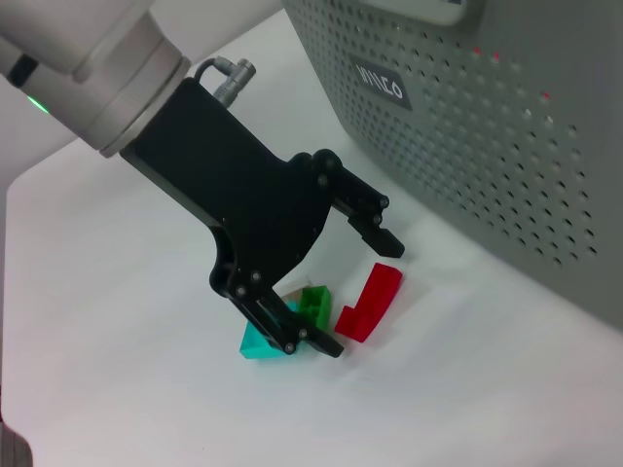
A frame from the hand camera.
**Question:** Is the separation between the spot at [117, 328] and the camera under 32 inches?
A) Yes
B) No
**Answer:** A

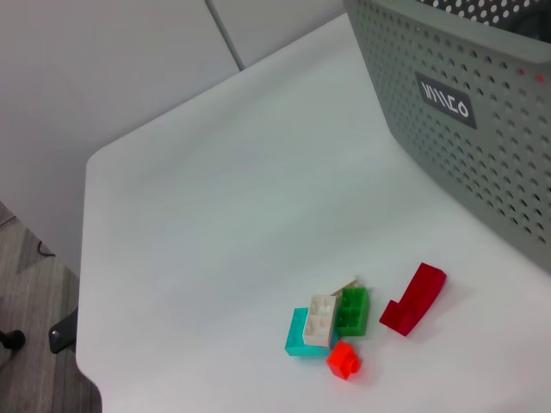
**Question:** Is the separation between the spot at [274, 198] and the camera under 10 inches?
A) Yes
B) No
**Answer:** B

